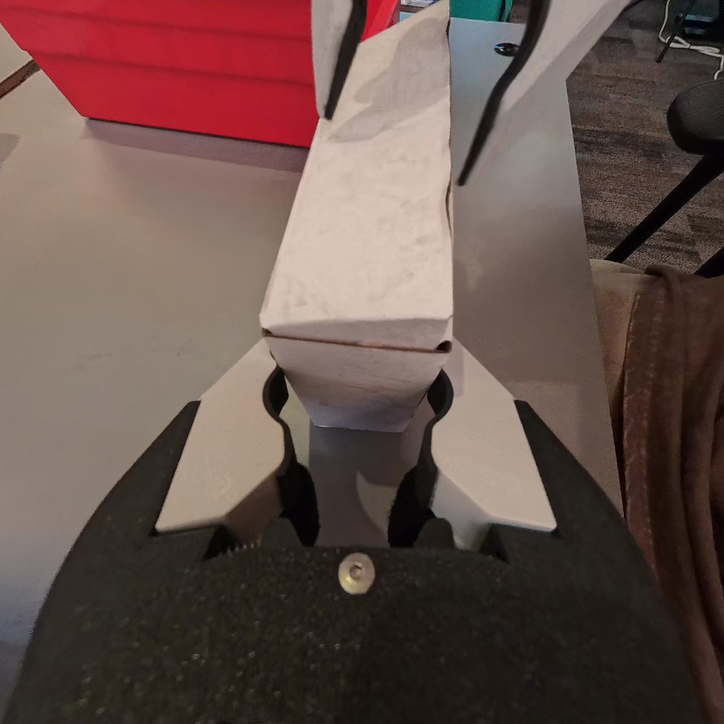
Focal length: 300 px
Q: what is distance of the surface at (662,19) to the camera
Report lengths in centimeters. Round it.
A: 187 cm
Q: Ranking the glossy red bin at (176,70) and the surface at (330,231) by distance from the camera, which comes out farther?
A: the glossy red bin at (176,70)
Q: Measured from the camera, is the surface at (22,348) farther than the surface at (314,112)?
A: no
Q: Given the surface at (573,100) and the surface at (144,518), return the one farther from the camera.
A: the surface at (573,100)
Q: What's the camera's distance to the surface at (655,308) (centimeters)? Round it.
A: 26 cm
